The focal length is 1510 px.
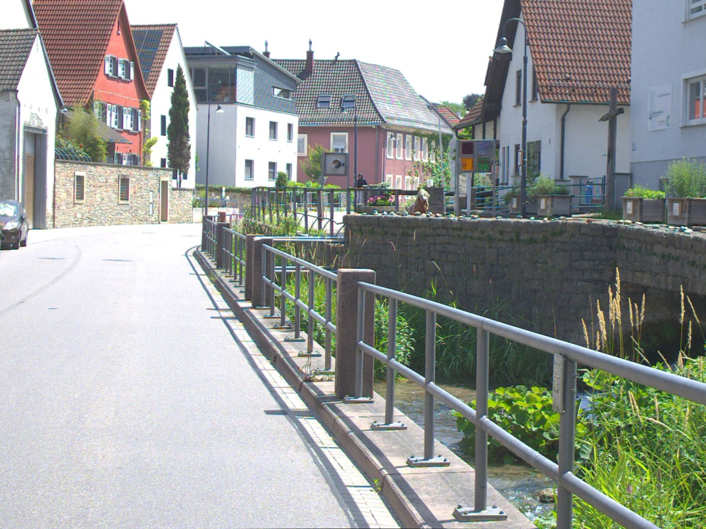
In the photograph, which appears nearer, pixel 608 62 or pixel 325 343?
pixel 325 343

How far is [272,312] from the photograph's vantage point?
22698mm

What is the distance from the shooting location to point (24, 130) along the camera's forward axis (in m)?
59.1

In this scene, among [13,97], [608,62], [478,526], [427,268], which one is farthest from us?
[13,97]

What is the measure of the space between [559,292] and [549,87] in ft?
113

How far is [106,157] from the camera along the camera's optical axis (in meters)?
70.8

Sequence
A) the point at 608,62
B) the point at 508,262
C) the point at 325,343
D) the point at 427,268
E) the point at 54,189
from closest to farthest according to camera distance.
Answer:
the point at 325,343 → the point at 508,262 → the point at 427,268 → the point at 608,62 → the point at 54,189

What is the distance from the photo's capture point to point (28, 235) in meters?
45.4

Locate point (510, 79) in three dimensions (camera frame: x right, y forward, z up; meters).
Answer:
(6.06, 58.03, 7.08)

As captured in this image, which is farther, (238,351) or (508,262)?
(508,262)

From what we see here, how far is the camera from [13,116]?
59.1m

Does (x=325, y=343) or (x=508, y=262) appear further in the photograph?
(x=508, y=262)

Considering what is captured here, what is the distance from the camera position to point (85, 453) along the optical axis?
33.6 feet

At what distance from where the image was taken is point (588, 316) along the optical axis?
64.3 feet

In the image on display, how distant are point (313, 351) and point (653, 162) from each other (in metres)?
27.1

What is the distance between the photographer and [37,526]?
7.78 metres

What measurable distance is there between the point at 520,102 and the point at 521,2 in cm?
422

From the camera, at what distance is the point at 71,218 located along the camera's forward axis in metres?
65.2

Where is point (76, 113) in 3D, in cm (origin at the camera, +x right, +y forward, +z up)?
(-1321, 7228, 717)

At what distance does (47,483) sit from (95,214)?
6002 cm

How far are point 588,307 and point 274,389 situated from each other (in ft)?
20.9

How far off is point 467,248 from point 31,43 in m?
43.1

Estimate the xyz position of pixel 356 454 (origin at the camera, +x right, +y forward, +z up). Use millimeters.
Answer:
(28, 10774, -1348)
